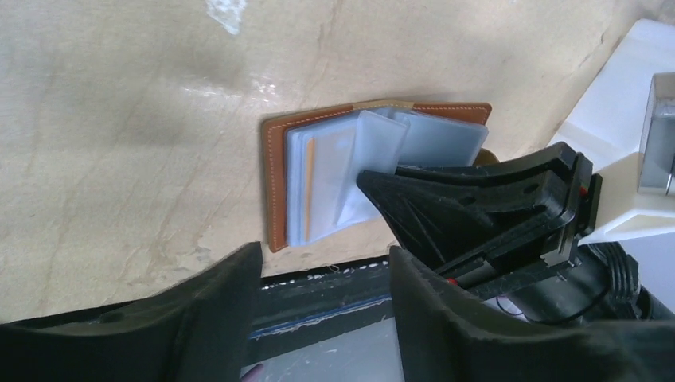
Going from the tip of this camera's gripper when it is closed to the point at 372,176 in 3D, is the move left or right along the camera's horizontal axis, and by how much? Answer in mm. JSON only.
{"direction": "right", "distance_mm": 28}

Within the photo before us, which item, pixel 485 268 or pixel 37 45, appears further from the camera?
pixel 485 268

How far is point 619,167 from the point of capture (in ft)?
0.545

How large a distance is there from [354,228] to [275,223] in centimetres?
8.7

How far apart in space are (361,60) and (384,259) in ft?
0.715

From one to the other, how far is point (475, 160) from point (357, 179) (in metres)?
0.102

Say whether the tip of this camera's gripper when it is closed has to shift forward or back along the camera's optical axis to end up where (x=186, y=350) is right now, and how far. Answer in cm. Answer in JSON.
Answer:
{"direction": "back", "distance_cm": 7.6}

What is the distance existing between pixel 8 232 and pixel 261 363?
24.9cm

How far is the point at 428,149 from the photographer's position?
240mm

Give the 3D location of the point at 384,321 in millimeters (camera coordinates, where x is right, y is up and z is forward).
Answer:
(53, -165, 442)

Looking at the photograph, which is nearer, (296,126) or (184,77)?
(184,77)

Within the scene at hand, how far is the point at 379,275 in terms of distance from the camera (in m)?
0.365

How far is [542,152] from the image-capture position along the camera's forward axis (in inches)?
7.38

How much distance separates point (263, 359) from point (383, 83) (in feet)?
0.922

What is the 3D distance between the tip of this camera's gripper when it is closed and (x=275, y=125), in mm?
77

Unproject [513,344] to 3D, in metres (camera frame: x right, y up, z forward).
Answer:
(0.022, -0.019, 0.043)

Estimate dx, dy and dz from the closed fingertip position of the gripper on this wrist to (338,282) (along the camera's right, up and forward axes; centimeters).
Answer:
(0.4, -6.0, 17.9)

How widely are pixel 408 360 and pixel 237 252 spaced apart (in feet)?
0.227

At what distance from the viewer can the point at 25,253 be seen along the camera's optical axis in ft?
0.524

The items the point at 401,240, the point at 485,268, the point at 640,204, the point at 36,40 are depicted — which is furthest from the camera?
the point at 401,240

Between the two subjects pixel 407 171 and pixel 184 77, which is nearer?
pixel 184 77

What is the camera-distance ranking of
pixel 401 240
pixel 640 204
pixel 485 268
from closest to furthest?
pixel 640 204
pixel 485 268
pixel 401 240

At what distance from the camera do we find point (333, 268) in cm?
31.4

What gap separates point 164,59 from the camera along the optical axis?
14.1 cm

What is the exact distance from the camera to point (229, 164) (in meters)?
0.189

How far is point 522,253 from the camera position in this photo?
0.581ft

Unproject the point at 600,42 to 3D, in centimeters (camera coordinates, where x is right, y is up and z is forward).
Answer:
(24.1, 14.2, 31.7)
